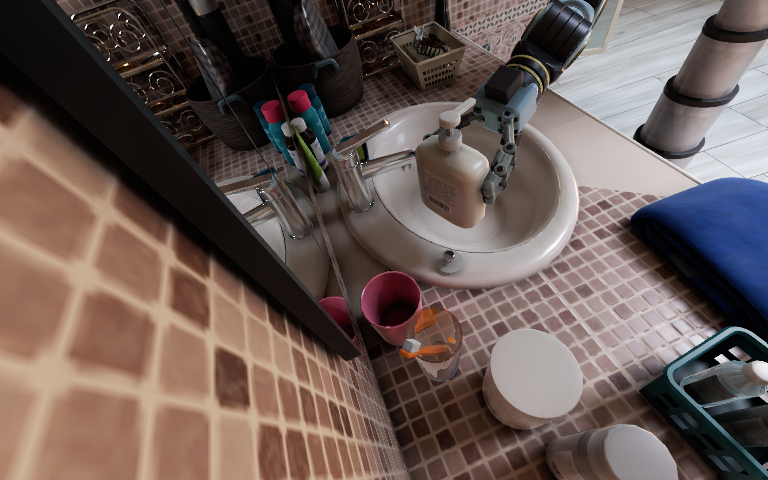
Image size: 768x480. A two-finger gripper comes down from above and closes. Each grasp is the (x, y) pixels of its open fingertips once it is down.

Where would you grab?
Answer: [[491, 346], [572, 414]]

